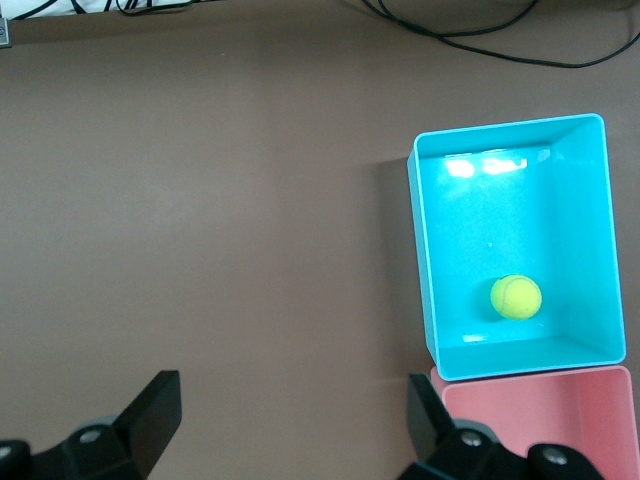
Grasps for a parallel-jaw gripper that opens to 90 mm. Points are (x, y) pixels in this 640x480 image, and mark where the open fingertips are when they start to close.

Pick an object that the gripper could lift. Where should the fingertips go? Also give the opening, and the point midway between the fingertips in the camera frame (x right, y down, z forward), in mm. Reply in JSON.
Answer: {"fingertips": [[504, 324], [522, 269]], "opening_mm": 85, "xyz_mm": [276, 80, 556]}

